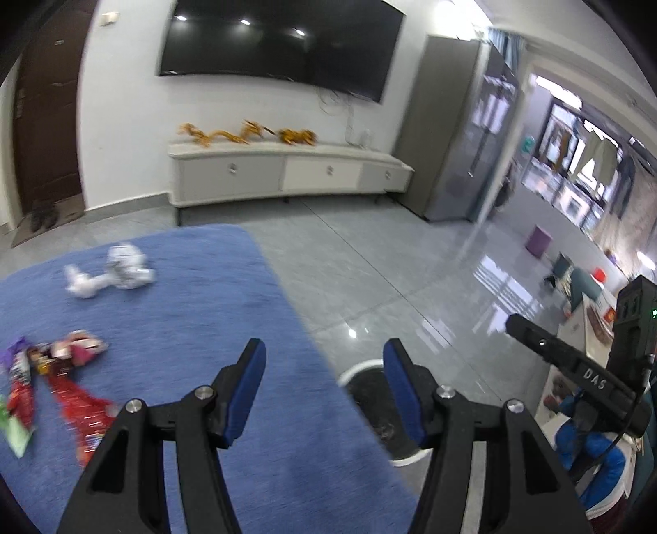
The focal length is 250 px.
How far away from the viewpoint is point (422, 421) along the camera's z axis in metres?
0.066

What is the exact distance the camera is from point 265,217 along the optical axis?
4.763 feet

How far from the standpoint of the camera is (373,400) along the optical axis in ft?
1.943

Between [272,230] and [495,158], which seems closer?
[272,230]

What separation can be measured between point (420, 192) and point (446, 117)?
0.712m

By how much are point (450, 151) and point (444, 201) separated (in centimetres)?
50.8

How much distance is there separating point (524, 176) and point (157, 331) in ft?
14.693

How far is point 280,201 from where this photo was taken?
164.9cm

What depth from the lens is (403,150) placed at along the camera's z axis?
1.988 m

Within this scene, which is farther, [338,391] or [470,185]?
[470,185]

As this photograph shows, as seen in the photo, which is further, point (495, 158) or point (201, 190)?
point (495, 158)

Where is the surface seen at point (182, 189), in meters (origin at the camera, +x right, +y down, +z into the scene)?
(-0.724, -0.444, 1.086)

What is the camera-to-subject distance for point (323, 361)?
0.915ft

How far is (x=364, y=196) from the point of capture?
2091 mm

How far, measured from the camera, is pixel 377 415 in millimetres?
594

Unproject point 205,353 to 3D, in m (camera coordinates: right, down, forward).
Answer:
(-0.132, 0.085, 0.248)

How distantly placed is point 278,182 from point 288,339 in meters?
1.300

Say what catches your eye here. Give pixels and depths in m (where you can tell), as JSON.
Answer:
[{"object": "white-rimmed round bin", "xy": [370, 411], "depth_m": 0.601}, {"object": "blue-covered table", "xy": [197, 312], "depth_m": 0.286}, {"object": "grey fridge", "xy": [460, 136], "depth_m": 1.543}, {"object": "wall TV", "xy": [279, 41]}, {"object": "low white TV cabinet", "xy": [288, 173], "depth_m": 1.403}]
